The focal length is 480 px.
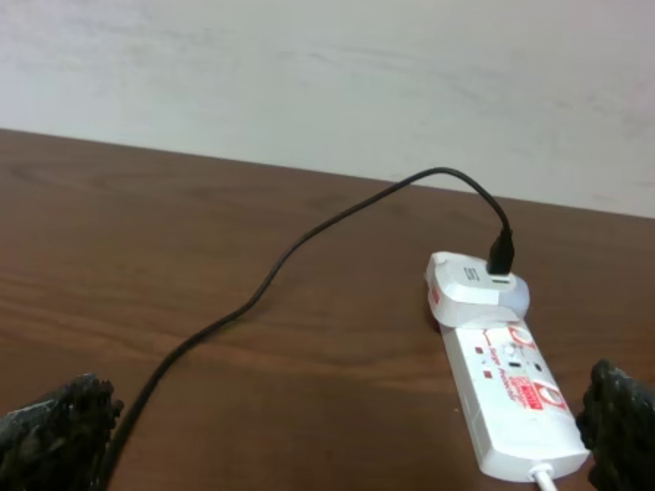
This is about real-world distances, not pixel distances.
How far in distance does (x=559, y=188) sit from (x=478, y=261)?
34.3cm

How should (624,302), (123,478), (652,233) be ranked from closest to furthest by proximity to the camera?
(123,478), (624,302), (652,233)

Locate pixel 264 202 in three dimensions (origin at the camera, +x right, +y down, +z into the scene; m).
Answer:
(-0.071, -0.048, 0.540)

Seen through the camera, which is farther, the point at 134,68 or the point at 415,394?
the point at 134,68

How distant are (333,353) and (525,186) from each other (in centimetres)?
42.0

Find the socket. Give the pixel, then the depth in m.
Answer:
(507,377), 0.312 m

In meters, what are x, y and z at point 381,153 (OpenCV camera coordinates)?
(0.071, -0.120, 0.615)

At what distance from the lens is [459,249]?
50.0 centimetres

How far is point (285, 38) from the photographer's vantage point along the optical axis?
1.795 ft

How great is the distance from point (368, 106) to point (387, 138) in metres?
0.048

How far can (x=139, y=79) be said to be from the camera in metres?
0.574

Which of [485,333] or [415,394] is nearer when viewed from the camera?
[415,394]

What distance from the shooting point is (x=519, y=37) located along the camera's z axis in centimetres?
54.0

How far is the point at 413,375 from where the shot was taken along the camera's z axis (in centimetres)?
33.9

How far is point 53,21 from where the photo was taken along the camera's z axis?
21.30 inches

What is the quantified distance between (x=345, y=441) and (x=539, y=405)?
0.405 feet

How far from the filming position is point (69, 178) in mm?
536

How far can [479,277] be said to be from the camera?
13.72 inches
